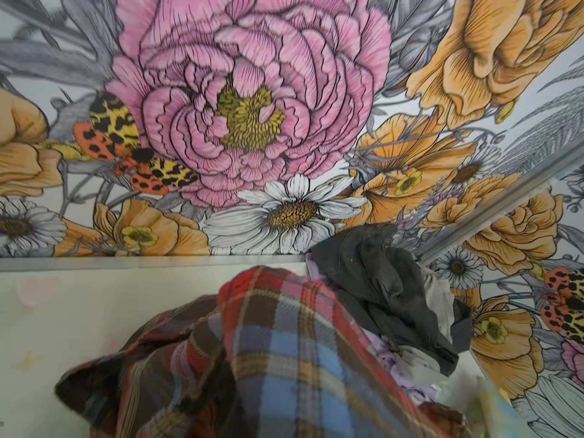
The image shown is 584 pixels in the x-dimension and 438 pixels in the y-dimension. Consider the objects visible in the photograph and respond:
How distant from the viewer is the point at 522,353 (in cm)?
67.7

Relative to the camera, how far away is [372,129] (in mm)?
397

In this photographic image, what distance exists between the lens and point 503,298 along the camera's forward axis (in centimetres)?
71.0

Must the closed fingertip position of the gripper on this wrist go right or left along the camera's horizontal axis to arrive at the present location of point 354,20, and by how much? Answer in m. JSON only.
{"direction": "right", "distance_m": 0.078}

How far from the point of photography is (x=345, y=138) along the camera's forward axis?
1.299ft

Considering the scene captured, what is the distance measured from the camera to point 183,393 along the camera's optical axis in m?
0.10

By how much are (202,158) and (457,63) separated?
1.231ft

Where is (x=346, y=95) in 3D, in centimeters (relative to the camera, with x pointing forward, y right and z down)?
(33.8, 7.3, -15.8)

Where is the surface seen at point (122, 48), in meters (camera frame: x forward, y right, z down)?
(0.220, -0.165, -0.155)

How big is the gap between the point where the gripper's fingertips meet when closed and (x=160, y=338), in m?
0.20

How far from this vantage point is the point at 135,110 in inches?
10.45

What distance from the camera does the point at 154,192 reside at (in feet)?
1.18

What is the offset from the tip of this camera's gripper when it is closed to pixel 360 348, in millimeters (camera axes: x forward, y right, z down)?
(7, 36, 0)

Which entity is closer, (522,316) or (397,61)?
(397,61)

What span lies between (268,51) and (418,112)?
26.1 cm

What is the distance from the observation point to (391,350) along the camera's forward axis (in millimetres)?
479

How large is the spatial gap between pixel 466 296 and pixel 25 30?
101.7 cm

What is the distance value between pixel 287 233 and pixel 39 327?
1.419 feet

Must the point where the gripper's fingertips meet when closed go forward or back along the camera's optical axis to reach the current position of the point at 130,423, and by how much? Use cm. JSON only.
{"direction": "back", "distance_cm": 3.9}

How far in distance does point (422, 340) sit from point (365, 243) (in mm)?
212

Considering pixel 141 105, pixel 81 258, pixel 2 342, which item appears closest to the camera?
pixel 141 105

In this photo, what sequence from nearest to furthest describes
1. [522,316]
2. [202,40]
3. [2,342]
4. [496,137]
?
[202,40] < [2,342] < [496,137] < [522,316]

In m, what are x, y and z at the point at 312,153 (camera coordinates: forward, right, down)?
(0.398, 0.031, -0.099)

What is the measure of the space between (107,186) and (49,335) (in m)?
0.22

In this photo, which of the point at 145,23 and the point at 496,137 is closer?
the point at 145,23

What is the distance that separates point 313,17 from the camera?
0.26 meters
